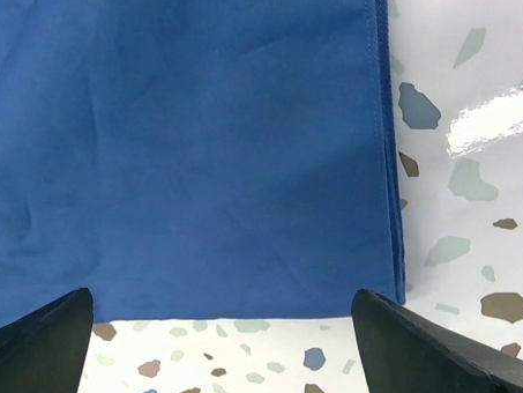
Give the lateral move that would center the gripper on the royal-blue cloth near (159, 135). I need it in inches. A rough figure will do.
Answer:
left 1in
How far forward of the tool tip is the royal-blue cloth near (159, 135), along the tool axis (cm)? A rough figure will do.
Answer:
~9cm
